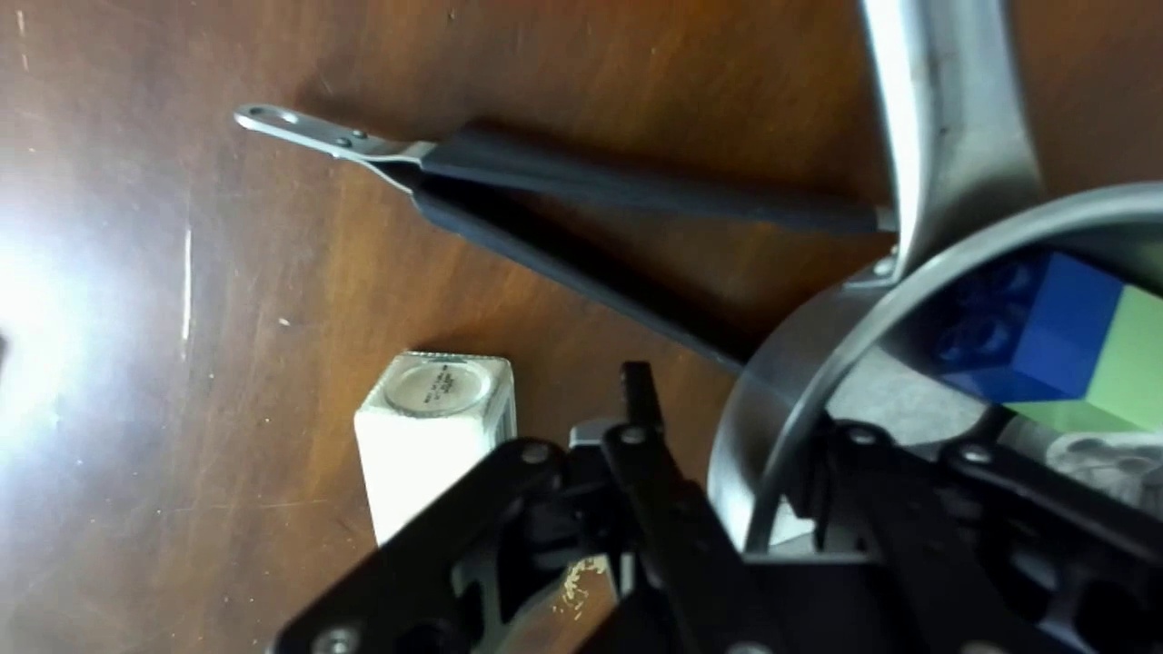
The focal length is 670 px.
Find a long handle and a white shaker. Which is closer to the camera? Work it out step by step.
Long handle: at (962, 118), depth ≈ 12.8 cm
White shaker: at (436, 446), depth ≈ 20.0 cm
Comparison: 12.8 < 20.0
Closer: long handle
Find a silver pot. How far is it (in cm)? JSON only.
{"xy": [773, 391], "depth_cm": 15.4}
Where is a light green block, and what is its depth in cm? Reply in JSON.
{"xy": [1137, 363], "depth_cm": 16.4}
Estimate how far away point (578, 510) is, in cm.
11.9
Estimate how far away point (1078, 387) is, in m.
0.16
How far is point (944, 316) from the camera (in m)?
0.20
